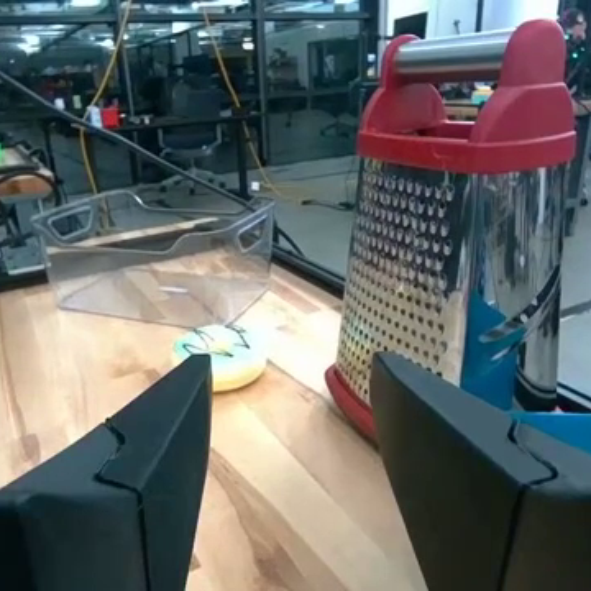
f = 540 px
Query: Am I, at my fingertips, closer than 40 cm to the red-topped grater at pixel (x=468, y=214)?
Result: yes
